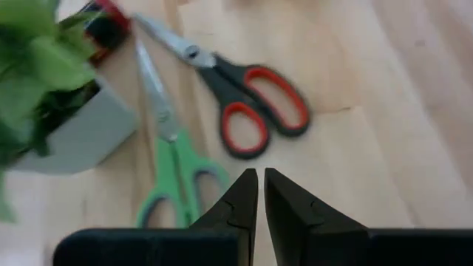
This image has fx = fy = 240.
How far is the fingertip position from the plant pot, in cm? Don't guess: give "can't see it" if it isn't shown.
Roughly 11.4 centimetres
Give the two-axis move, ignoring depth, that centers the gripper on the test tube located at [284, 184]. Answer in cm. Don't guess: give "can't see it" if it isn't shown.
can't see it
